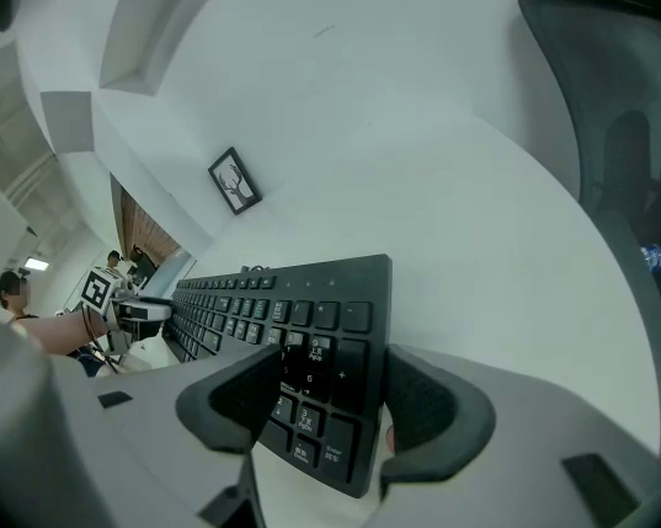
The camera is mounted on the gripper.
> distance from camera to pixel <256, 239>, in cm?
39.4
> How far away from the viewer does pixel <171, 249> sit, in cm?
145.8
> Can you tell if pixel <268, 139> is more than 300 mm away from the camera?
yes
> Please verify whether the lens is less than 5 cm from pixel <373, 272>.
no
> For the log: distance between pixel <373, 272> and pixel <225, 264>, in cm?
40.1
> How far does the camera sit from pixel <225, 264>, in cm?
40.3
